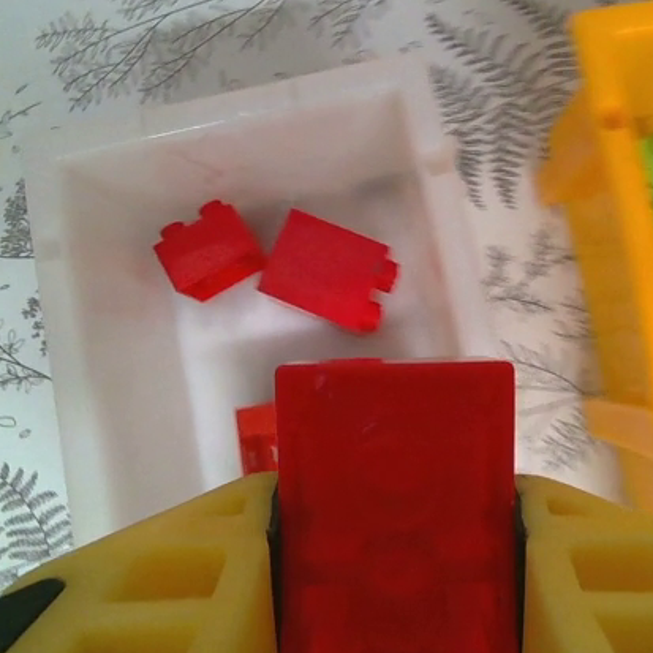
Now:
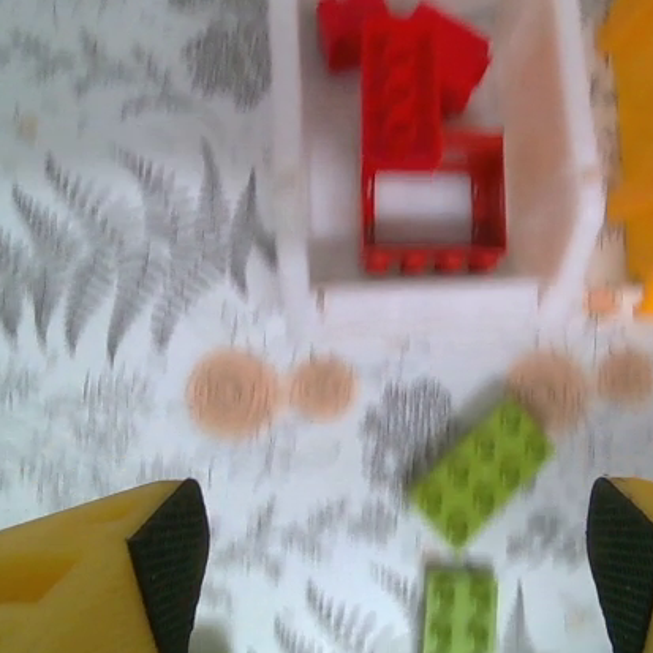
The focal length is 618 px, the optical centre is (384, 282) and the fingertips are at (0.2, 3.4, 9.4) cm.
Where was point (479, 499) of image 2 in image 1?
out of view
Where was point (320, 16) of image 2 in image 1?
[161, 253]
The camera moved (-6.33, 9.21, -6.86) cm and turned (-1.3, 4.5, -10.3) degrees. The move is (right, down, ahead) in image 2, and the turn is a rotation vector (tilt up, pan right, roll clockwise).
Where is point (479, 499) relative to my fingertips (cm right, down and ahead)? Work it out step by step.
Same point in image 1: out of view, so can't triangulate
Depth: about 26.3 cm
Right of the camera = (x - centre x) * depth / focal length = (479 - 384) * 26.3 / 618 = 4.0 cm
Down from the camera = (y - centre y) * depth / focal length = (499 - 282) * 26.3 / 618 = 9.2 cm
Offset = (right, down, depth) - fingertips = (4.0, 9.2, 26.3) - (0.2, 3.4, 9.4) = (3.8, 5.8, 16.9) cm
Between the fingers? no
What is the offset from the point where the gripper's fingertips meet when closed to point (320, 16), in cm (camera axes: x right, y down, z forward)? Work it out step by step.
Same point in image 1: (161, 253)
Lens distortion: small
Corrected for the turn = (161, 253) rotated by (1.3, -4.5, 10.3) degrees = (115, 193)
Shift in x = 115 - 320 = -205 px
Pixels from centre = 115 - 384 = -269 px
Depth = (focal length * move right - pixels from centre * move ahead) / shift = (618 * (-6.33) - (-269) * (-6.86)) / (-205) = (-3911.94 - 1845.34) / (-205) = -5757.28 / (-205) = 28.1 cm
Right of the camera = (x - centre x) * depth / focal length = (320 - 384) * 28.1 / 618 = -2.9 cm
Down from the camera = (y - centre y) * depth / focal length = (16 - 282) * 28.1 / 618 = -12.1 cm
Offset = (right, down, depth) - fingertips = (-2.9, -12.1, 28.1) - (0.2, 3.4, 9.4) = (-3.1, -15.5, 18.7) cm
Between the fingers? no
